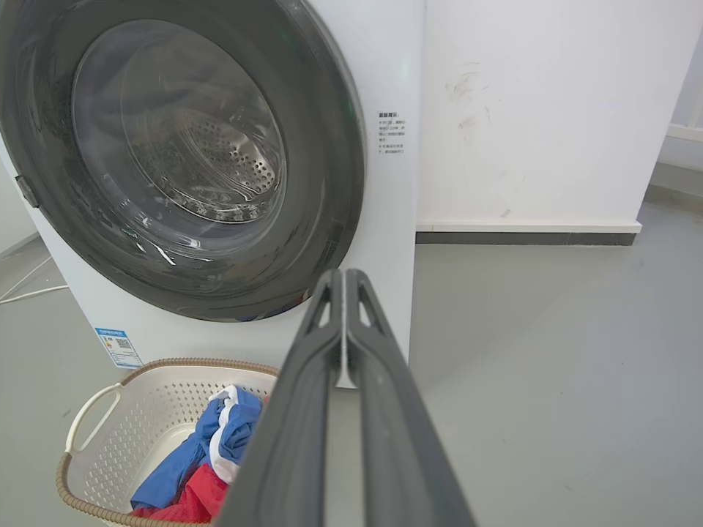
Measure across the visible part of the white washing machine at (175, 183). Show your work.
Physical size ~ 54.5 cm
Edges: (14, 183), (416, 183)
Apparent size = 416 - 14 = 402 px
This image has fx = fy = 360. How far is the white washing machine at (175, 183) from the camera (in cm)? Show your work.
Distance from the camera = focal length * physical size / apparent size = 360 * 54.5 / 402 = 48.8 cm
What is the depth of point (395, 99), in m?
0.395
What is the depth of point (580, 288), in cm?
92.0
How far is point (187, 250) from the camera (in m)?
0.556
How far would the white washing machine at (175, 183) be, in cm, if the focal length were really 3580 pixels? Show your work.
Distance from the camera = focal length * physical size / apparent size = 3580 * 54.5 / 402 = 485.3 cm
